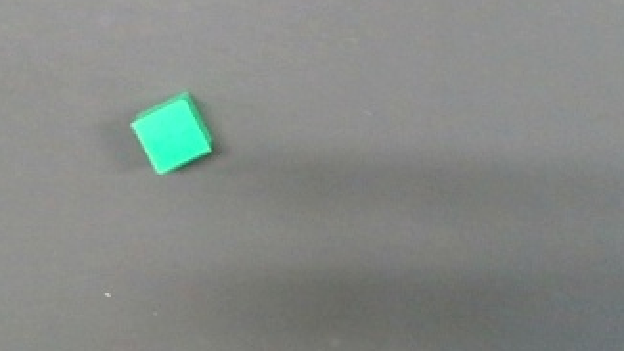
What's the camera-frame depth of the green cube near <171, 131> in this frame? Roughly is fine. 45 centimeters
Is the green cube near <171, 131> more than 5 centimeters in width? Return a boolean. false
